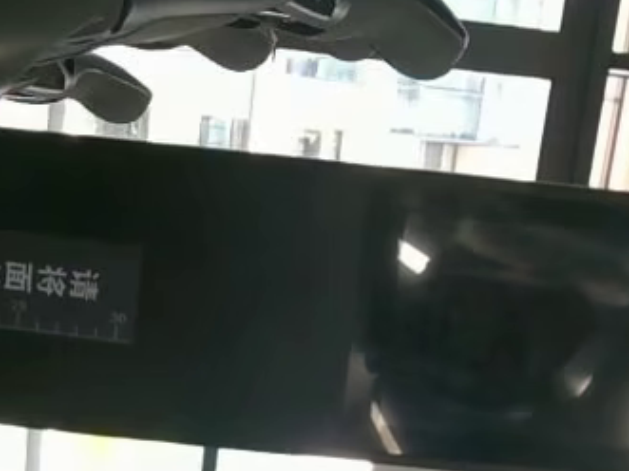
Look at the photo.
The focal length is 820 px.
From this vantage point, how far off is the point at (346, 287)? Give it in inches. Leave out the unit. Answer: 14.9
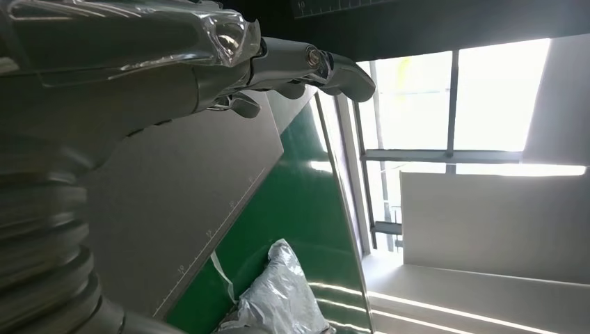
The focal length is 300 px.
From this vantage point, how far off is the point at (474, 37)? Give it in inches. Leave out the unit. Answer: 10.1
